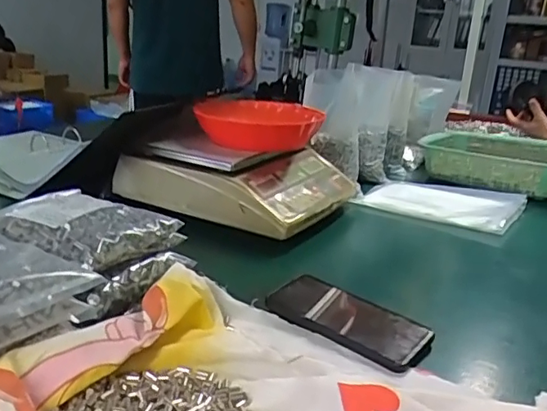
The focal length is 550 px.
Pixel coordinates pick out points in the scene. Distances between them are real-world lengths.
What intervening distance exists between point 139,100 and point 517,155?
1.52 m

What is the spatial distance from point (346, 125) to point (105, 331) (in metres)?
0.80

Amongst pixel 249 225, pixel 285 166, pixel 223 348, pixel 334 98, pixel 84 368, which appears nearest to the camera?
pixel 84 368

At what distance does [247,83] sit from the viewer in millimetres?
2256

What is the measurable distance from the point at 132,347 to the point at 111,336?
0.064ft

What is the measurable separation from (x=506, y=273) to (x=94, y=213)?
518 millimetres

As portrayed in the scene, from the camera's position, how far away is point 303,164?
35.79 inches

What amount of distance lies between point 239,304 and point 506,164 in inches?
27.85

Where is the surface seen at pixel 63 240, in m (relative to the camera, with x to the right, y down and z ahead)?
(-0.197, 0.033, 0.504)

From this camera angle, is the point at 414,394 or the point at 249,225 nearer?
the point at 414,394

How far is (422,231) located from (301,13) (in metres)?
0.82

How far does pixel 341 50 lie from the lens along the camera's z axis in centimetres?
162.1

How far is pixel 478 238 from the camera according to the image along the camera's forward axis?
0.85 metres

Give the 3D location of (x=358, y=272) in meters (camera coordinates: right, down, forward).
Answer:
(0.113, 0.089, 0.733)

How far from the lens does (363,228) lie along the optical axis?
87.7 cm

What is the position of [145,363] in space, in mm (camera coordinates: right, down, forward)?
(-112, 139, 477)

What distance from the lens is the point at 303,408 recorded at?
0.44 metres

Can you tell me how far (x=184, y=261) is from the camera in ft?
1.94

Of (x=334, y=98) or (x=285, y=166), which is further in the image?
(x=334, y=98)

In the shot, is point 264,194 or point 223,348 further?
point 264,194

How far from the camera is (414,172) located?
3.989ft

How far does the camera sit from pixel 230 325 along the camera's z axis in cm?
55.7

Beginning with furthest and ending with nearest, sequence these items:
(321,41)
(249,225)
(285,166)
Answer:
(321,41), (285,166), (249,225)
